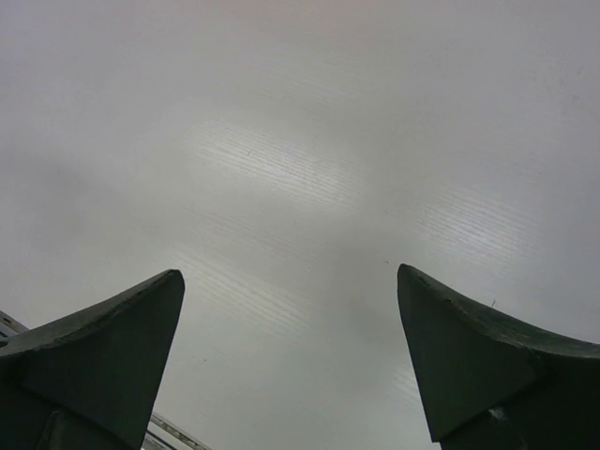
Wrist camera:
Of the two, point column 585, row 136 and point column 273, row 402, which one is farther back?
Point column 273, row 402.
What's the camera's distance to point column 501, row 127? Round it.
30 cm.
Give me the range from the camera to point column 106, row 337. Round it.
9 cm.
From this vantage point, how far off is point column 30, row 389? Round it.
7 cm.
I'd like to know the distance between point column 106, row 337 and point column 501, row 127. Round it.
31 cm.
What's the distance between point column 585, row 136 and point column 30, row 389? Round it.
36 cm.
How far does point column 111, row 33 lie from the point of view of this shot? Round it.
41 cm.
